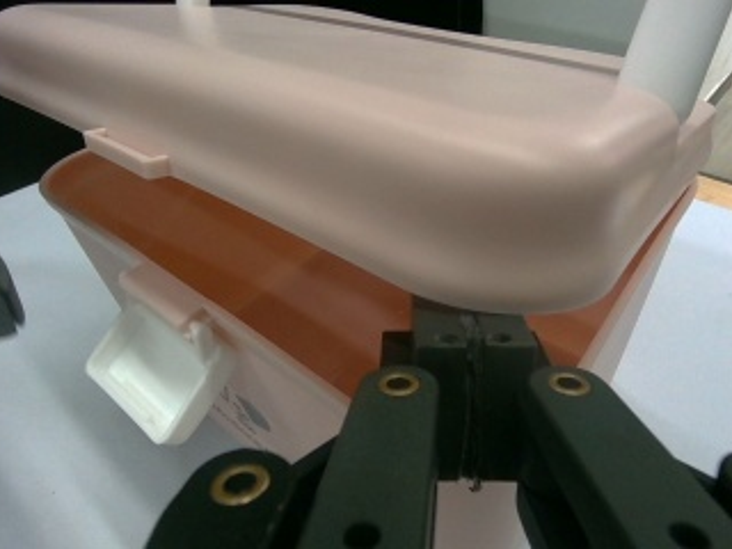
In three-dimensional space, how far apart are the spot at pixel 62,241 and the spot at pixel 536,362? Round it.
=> 16 inches.
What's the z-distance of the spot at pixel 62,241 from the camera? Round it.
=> 16 inches.
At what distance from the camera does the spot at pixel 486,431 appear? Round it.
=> 3 inches.
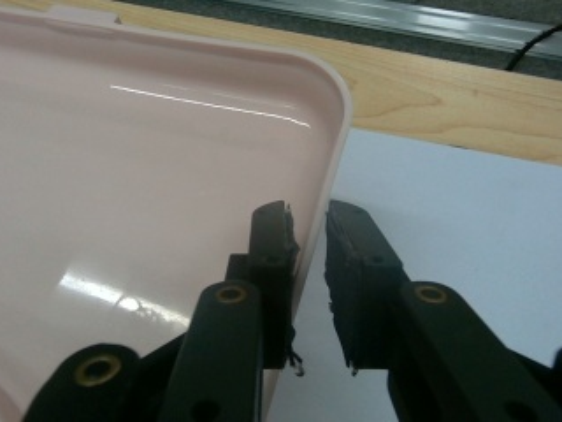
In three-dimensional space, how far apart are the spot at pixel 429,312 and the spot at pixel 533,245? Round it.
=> 6 inches.
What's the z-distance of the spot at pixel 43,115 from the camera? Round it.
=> 8 inches.
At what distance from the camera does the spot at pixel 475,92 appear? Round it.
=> 10 inches.
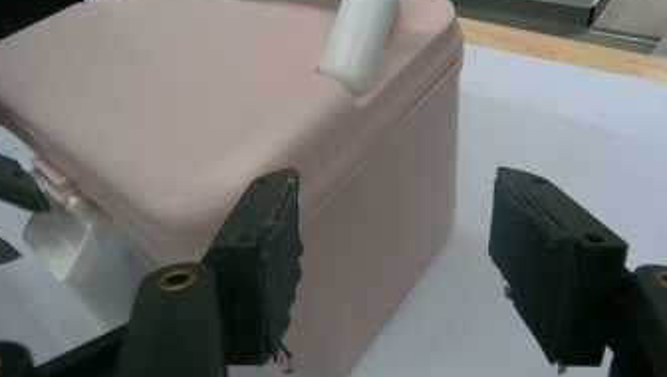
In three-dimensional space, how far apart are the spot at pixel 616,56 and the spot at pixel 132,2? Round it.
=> 16 inches.
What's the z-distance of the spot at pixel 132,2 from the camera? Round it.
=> 9 inches.
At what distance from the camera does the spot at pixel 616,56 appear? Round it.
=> 15 inches.
